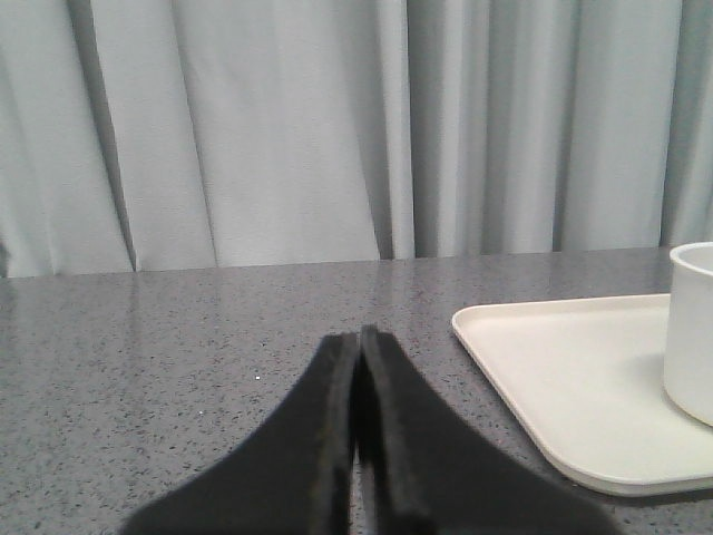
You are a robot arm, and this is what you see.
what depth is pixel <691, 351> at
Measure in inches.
About 12 inches.

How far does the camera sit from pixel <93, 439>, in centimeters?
About 30 centimeters.

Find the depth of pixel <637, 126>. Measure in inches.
About 25 inches.

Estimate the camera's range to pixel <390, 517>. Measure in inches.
About 3 inches.

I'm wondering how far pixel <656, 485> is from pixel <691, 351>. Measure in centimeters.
About 9 centimeters.

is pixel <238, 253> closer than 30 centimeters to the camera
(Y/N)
N.

